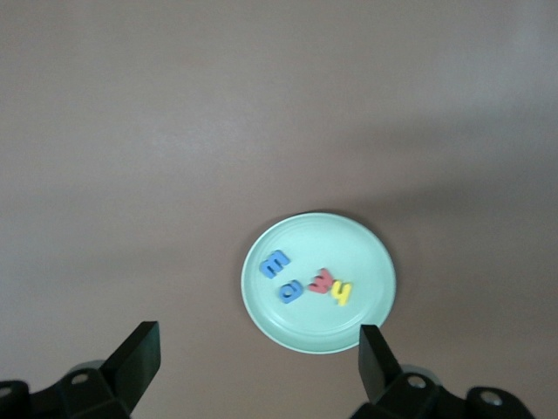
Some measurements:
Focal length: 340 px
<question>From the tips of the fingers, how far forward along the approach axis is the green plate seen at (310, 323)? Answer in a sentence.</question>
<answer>Along the tool axis, the green plate sits beyond the tool tip by 30.5 centimetres.</answer>
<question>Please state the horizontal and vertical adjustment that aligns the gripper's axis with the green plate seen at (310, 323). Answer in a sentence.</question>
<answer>In the gripper's frame, pointing the fingers straight at the green plate seen at (310, 323) calls for a shift of 5.1 centimetres to the right and 12.1 centimetres down.</answer>
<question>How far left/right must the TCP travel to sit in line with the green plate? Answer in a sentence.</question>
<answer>Seen from the wrist camera, the green plate is offset from the fingertips by 5.1 centimetres to the right.</answer>
